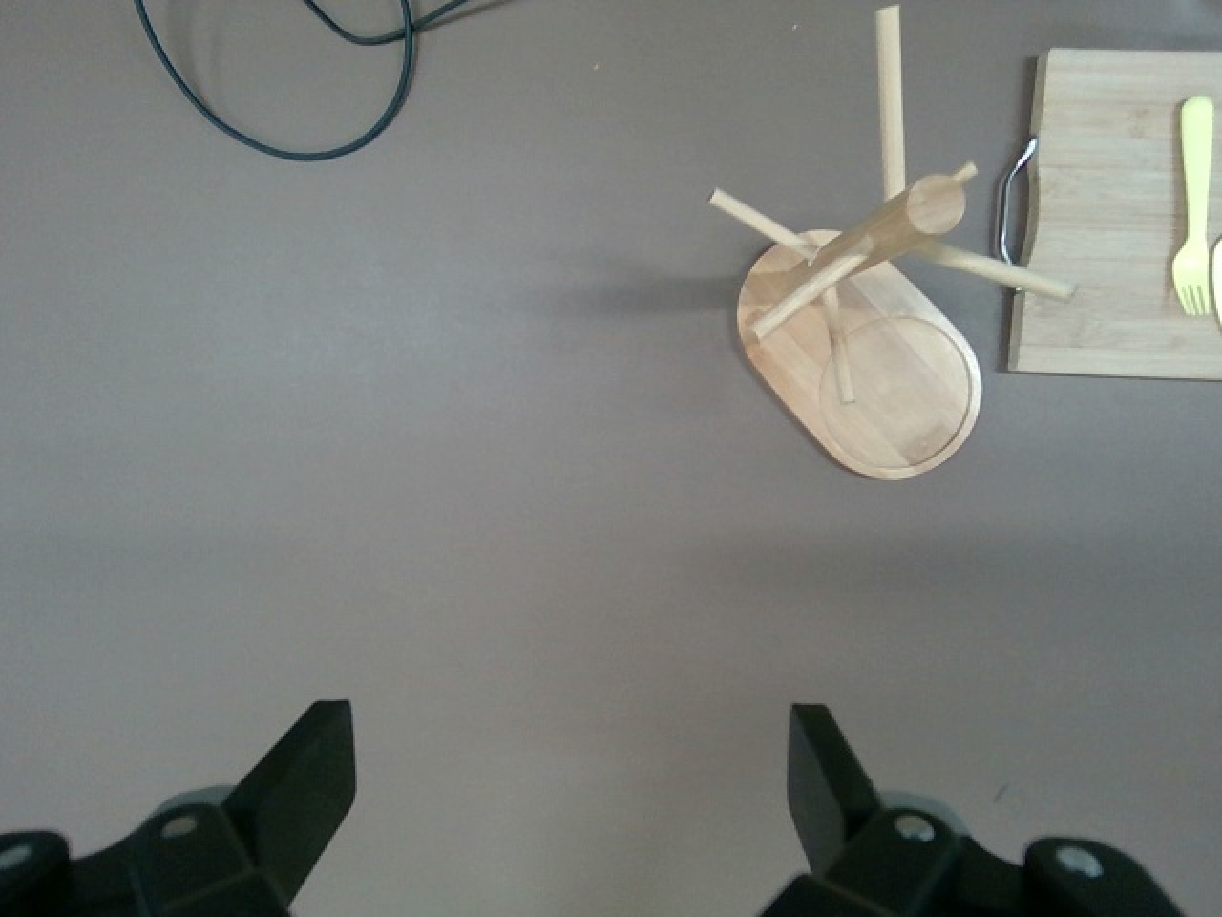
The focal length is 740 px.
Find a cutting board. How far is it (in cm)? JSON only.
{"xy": [1104, 220], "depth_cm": 55.9}
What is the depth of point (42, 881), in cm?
9.5
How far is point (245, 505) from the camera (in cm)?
61.8
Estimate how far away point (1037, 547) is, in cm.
60.5
